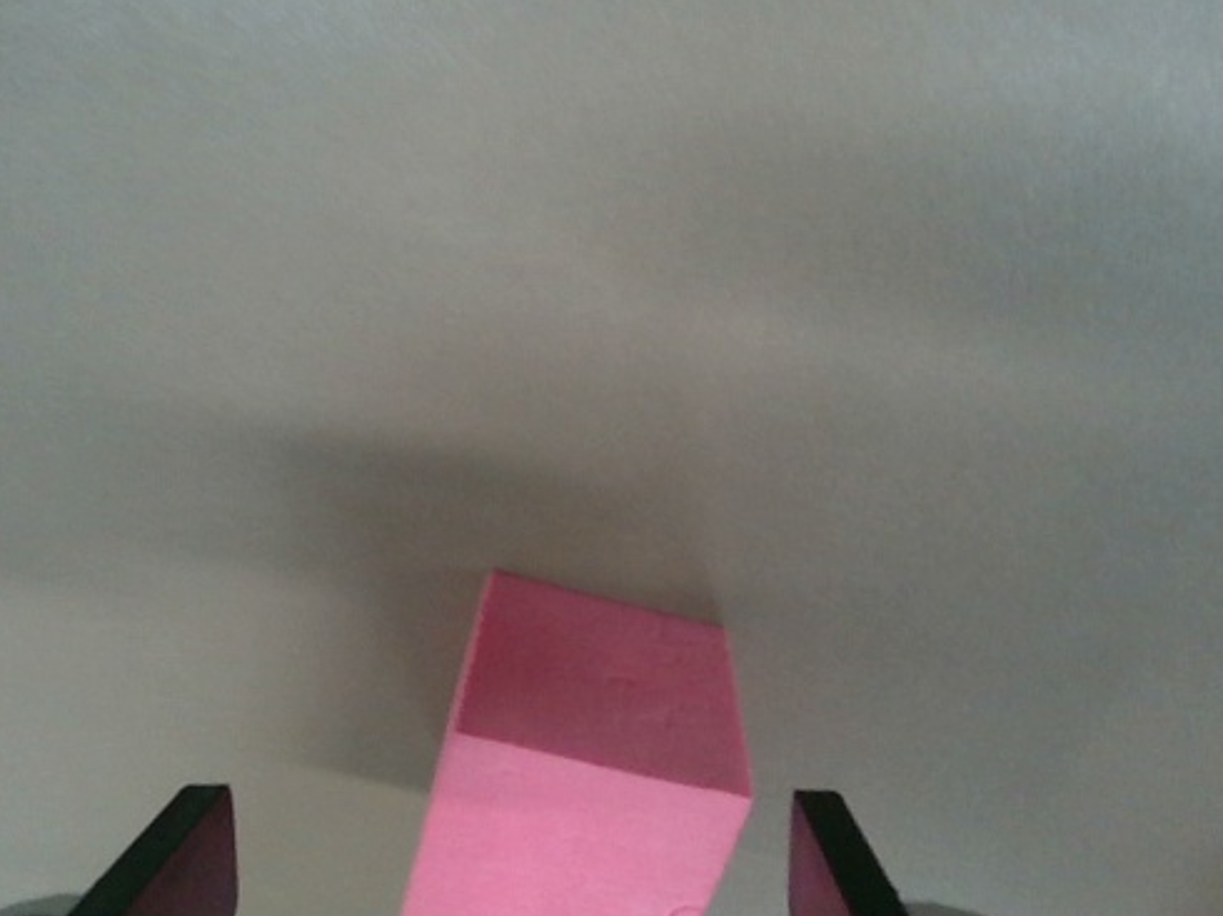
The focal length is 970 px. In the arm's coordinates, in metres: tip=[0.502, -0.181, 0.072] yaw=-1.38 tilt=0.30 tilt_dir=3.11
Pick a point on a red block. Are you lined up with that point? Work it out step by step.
Red block: at (590, 794)
Spot straight below the gripper: (523, 770)
Offset right in the picture ≈ 0.012 m
Offset up in the picture ≈ -0.006 m
Picture right, in the arm's axes = (cos(yaw), sin(yaw)) = (cos(-1.38), sin(-1.38)) = (0.190, -0.982)
Picture up, in the arm's axes = (-sin(yaw), cos(yaw)) = (0.982, 0.190)
Move = offset right * picture right + offset up * picture up = 0.012 * (0.190, -0.982) + (-0.006) * (0.982, 0.190) = (-0.004, -0.013) m
Target = tip + move = (0.502, -0.181) + (-0.004, -0.013) = (0.498, -0.194) m
Length of the move = sqrt((-0.004)^2 + (-0.013)^2) = 0.014 m
Lined up (within 0.02 m)? 0.014 < 0.02, so yes
